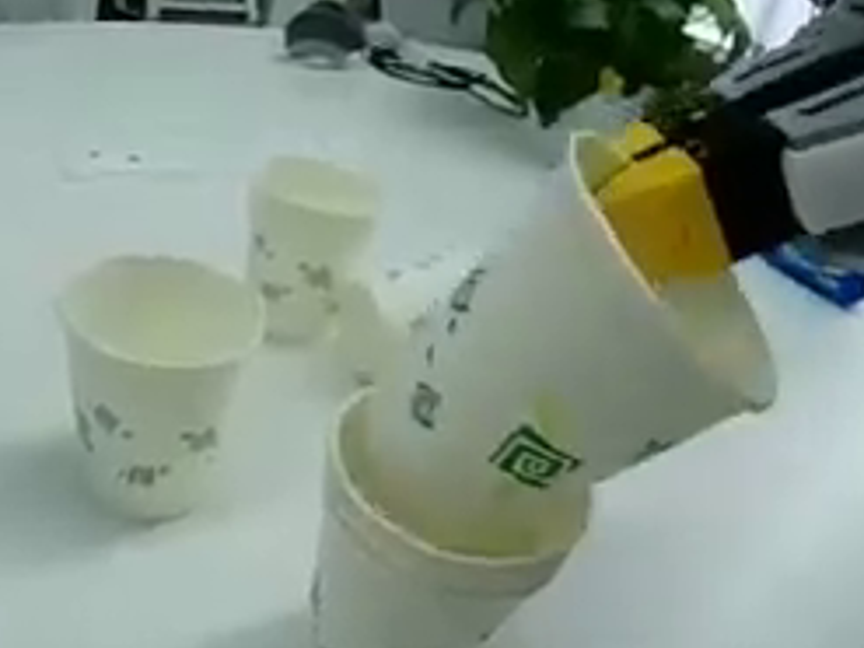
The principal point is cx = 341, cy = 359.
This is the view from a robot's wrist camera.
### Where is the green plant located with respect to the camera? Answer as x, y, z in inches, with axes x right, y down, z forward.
(11.4, -14.3, 29.4)

